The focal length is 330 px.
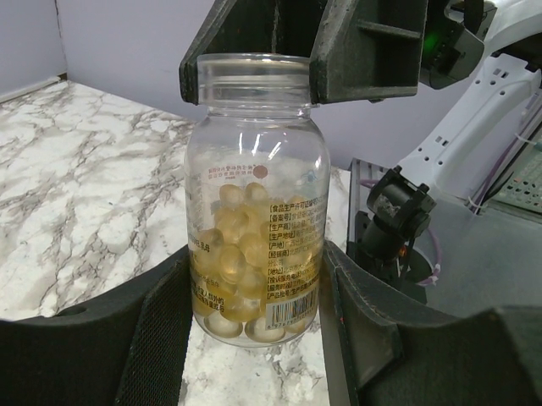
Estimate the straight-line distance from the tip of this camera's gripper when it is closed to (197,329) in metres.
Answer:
0.27

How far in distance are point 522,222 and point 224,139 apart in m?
0.91

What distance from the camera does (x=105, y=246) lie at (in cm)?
43.6

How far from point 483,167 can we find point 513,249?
0.607ft

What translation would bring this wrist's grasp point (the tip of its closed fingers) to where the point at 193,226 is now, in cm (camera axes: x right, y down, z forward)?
(-1.9, -1.2, -4.2)

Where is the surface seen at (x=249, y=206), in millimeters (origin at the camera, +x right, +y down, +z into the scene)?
(-7, 0, 97)

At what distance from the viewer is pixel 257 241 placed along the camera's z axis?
0.10 meters

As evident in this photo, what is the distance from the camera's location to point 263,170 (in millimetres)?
95

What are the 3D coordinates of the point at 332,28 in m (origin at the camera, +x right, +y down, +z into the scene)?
(0.018, -0.055, 0.101)

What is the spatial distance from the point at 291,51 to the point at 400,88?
1.95 inches

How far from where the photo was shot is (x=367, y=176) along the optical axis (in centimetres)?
76.0

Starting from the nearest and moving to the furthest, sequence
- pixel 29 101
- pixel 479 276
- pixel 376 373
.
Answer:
pixel 376 373
pixel 479 276
pixel 29 101

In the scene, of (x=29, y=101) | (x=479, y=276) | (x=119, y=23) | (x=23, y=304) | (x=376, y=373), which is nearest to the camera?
(x=376, y=373)

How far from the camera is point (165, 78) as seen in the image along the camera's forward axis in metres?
0.78

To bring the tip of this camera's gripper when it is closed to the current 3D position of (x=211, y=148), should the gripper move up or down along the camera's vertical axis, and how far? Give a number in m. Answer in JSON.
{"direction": "up", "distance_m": 0.036}

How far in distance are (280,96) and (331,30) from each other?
0.03 metres

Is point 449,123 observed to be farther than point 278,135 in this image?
Yes

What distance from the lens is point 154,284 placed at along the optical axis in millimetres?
94

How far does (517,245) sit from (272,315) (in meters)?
0.77

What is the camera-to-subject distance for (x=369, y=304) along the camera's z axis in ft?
0.26

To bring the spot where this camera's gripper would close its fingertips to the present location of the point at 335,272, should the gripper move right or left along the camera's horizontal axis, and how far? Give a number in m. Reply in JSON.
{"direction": "right", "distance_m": 0.027}

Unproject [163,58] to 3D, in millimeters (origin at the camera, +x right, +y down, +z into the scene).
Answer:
(-251, -339, 751)

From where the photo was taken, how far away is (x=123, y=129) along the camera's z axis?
0.67 metres

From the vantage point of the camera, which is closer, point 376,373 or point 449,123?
point 376,373

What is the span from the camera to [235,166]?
9.5 cm

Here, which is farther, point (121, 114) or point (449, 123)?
point (121, 114)

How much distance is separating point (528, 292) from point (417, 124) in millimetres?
388
